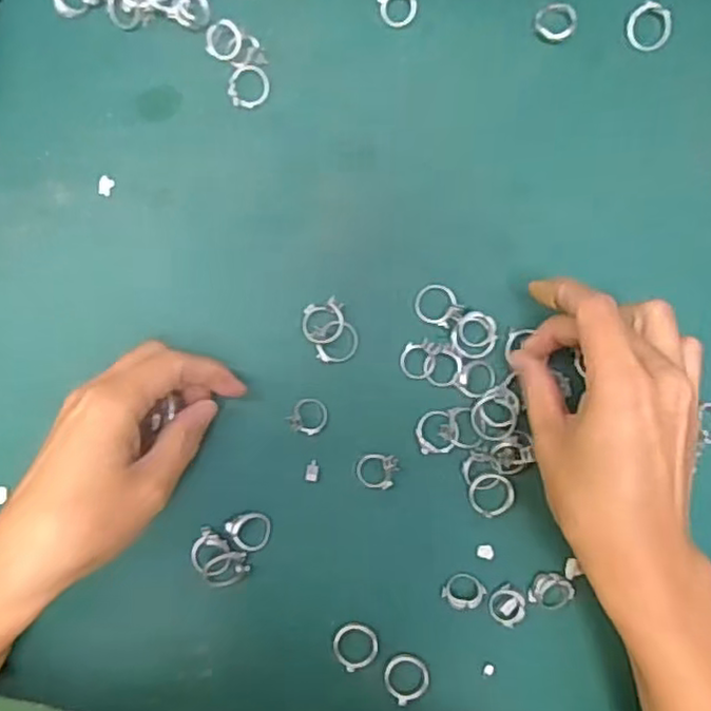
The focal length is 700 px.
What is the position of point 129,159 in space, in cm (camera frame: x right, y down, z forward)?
(-11.7, -10.0, 36.2)

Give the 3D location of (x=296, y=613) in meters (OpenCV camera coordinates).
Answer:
(-0.030, 0.130, 0.340)

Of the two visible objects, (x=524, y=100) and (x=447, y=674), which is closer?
(x=447, y=674)

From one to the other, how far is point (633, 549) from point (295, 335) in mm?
182

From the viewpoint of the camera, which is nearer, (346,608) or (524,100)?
(346,608)

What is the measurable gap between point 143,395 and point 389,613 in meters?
0.166

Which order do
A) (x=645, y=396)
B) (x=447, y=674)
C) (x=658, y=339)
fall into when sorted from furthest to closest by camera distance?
(x=447, y=674) → (x=658, y=339) → (x=645, y=396)

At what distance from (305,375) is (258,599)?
11.6cm

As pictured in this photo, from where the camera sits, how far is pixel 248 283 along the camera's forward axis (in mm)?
359

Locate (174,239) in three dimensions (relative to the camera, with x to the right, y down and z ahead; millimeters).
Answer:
(-94, -59, 359)

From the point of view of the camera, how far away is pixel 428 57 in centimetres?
37.9

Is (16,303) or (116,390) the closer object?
(116,390)

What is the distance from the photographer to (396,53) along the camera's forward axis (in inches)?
14.90

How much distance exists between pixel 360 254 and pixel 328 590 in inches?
6.76

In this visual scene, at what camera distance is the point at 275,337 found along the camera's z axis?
1.168ft

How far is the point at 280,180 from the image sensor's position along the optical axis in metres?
0.365

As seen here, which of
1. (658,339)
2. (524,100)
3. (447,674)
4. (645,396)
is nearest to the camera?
(645,396)

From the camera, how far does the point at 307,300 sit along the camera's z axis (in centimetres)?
35.9

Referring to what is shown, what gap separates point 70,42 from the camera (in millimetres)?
367

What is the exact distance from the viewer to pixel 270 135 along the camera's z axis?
0.368 m

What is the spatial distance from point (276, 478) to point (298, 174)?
156 millimetres

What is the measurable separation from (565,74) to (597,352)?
6.94 inches

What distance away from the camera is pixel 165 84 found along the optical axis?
14.46 inches
